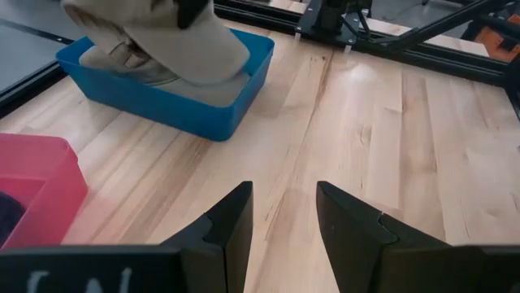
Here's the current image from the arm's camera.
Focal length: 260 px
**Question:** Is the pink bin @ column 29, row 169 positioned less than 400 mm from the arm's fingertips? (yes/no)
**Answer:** Yes.

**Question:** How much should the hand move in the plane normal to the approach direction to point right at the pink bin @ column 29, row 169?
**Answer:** 261 mm left and 61 mm down.

